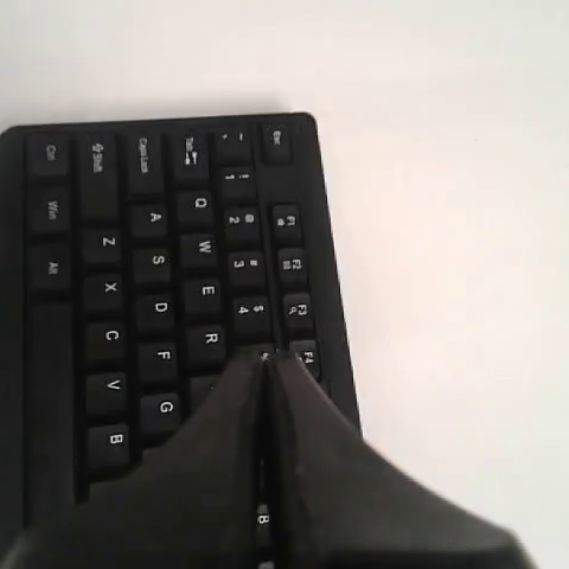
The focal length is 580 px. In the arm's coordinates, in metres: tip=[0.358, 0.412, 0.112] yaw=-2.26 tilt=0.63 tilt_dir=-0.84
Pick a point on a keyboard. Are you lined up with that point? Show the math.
Keyboard: at (153, 248)
Going straight down, the gripper lands at: (221, 421)
Gap right in the image ≈ -0.031 m
Gap up in the image ≈ 0.065 m
Image right, in the arm's axes = (cos(yaw), sin(yaw)) = (cos(-2.26), sin(-2.26)) = (-0.636, -0.772)
Image up, in the arm's axes = (-sin(yaw), cos(yaw)) = (0.772, -0.636)
Move = gap right · image right + gap up · image up = -0.031 · (-0.636, -0.772) + 0.065 · (0.772, -0.636) = (0.070, -0.017) m
New position = tip + move = (0.358, 0.412) + (0.070, -0.017) = (0.428, 0.395) m
Length of the move = √(0.070² + (-0.017)²) = 0.072 m
Lined up (within 0.02 m)? 0.072 ≥ 0.02, so no
